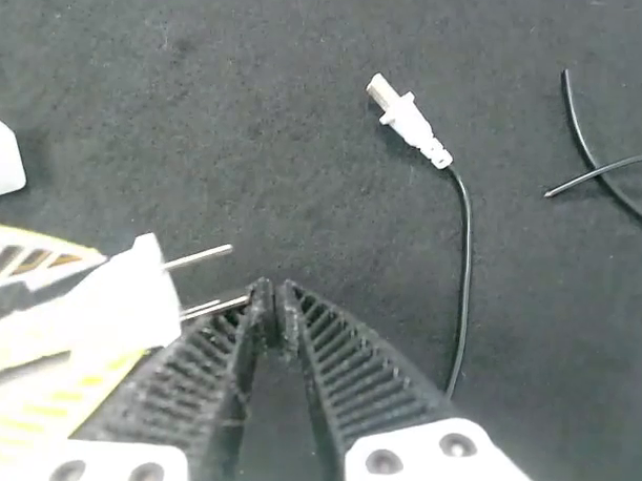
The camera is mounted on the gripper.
Q: How far is point column 519, row 421 from where the picture was taken (meters)? Digits only.
A: 0.210
Q: How far away does point column 551, row 444 sit from the point where this was shot (meters)? Digits only.
A: 0.209
Q: closer one? point column 58, row 331 / point column 557, row 412
A: point column 58, row 331
Q: Is point column 234, row 106 less than 0.4 meters away from where the picture was taken? Return a boolean.
A: True
Q: Work out how far point column 421, row 175 is from the camera's viewpoint. Answer in meters. Digits only.
A: 0.232
Q: Estimate the distance between the camera and point column 1, row 141. Answer in meters. Digits only.
A: 0.198
Q: Using depth, how far is point column 421, row 175 from point column 58, row 331 (meters)? Digits only.
A: 0.176
